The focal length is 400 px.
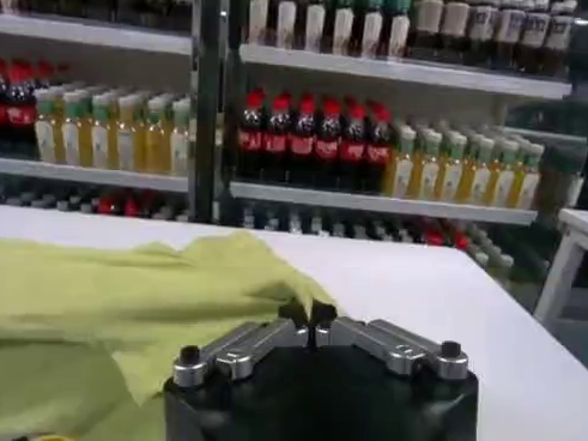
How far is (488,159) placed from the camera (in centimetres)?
109.0

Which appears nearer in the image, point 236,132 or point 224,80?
point 224,80

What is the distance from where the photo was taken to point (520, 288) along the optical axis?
1176mm

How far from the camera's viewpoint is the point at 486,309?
47.5 cm

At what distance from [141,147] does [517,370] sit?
1017 mm

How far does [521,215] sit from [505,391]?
913 mm

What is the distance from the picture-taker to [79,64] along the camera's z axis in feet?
4.256

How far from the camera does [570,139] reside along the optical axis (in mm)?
1037

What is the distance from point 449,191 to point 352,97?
452mm

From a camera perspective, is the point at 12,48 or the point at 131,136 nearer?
the point at 131,136

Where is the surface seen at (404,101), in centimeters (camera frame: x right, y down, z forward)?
(37.2, -40.1, 133.8)

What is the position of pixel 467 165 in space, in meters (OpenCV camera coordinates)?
(0.483, -0.151, 1.098)

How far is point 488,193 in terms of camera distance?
112.2cm

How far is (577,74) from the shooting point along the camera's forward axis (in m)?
1.039

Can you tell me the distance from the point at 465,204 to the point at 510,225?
231mm

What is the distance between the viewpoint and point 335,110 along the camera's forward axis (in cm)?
108.2

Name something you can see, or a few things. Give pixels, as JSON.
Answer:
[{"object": "cloth", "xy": [308, 314]}, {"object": "T-shirt", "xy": [66, 318]}]

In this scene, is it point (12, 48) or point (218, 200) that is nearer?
point (218, 200)
